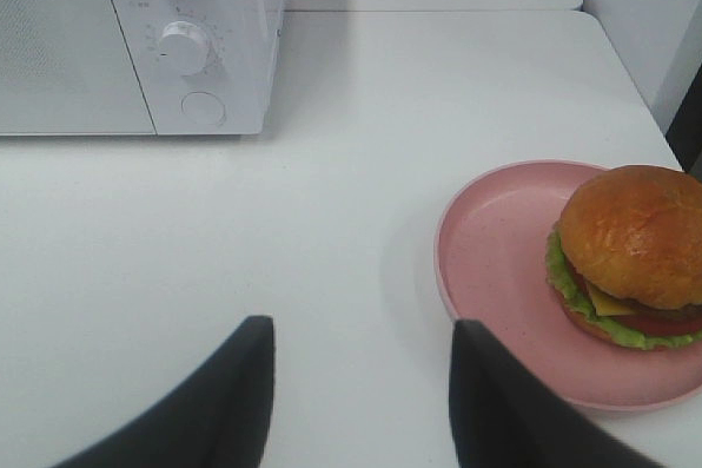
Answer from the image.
Q1. Which way is the round pink plate near [495, 251], left or right of the gripper jaws?
A1. right

Q2. If I'm looking through this camera, how far away is the burger near [647, 254]? (Unit: inches)
A2. 13

Q3. What is the depth gap between the gripper fingertips and the round pink plate near [495, 251], along the approach direction only? (Unit: inches)
A3. 11

